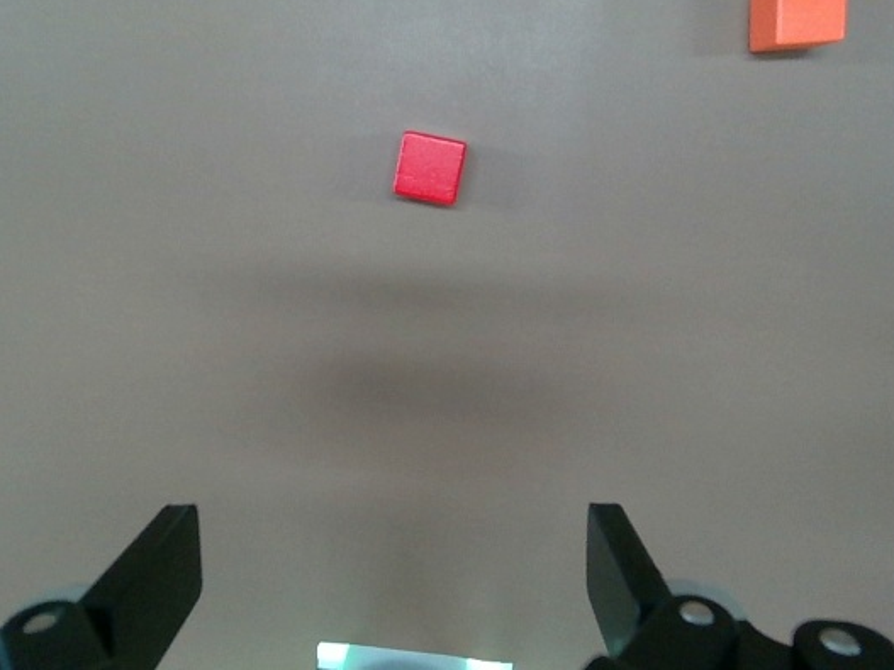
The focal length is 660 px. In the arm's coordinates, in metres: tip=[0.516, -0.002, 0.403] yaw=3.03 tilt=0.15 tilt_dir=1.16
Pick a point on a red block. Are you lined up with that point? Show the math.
Red block: pixel (433, 160)
Where the gripper would land: (445, 231)
Gap right in the picture ≈ -0.007 m
Gap up in the picture ≈ 0.064 m
Picture right, in the arm's axes = (cos(yaw), sin(yaw)) = (cos(3.03), sin(3.03)) = (-0.994, 0.111)
Picture up, in the arm's axes = (-sin(yaw), cos(yaw)) = (-0.111, -0.994)
Move = gap right × picture right + gap up × picture up = -0.007 × (-0.994, 0.111) + 0.064 × (-0.111, -0.994) = (0.000, -0.064) m
Target = tip + move = (0.516, -0.002) + (0.000, -0.064) = (0.516, -0.066) m
Length of the move = √(0.000² + (-0.064)²) = 0.064 m
Lined up (within 0.02 m)? 0.064 ≥ 0.02, so no
